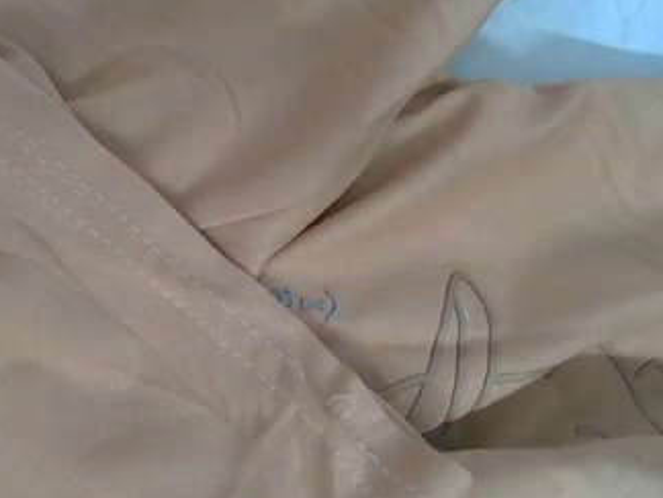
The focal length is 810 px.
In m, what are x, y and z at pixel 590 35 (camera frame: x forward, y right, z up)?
(0.208, 0.061, 0.051)

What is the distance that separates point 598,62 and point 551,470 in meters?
0.10

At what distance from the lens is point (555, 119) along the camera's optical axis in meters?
0.20

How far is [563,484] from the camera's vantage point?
0.18 meters

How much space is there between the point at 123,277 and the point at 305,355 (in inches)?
1.57

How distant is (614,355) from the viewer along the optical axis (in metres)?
0.21

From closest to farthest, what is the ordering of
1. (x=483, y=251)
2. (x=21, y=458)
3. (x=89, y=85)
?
(x=21, y=458), (x=89, y=85), (x=483, y=251)

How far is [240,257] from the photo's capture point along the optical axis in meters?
0.17

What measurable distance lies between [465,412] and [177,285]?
6.7 cm

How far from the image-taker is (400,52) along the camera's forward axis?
0.18 m

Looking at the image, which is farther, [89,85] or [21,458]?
[89,85]

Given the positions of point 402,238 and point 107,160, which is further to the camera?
point 402,238

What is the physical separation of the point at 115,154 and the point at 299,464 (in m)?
0.07

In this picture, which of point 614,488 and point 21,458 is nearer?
point 21,458

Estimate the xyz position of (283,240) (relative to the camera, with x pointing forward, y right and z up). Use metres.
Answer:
(0.170, -0.010, 0.002)

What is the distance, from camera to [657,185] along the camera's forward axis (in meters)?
0.21

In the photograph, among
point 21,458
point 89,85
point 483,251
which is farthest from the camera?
point 483,251

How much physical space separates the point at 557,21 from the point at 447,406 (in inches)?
3.85

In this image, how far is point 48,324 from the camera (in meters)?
0.15

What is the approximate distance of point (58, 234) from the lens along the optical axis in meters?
0.15

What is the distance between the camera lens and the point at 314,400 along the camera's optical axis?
0.524 ft

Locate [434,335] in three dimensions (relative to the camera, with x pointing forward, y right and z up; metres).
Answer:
(0.178, 0.022, -0.019)

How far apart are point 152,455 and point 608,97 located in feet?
0.46
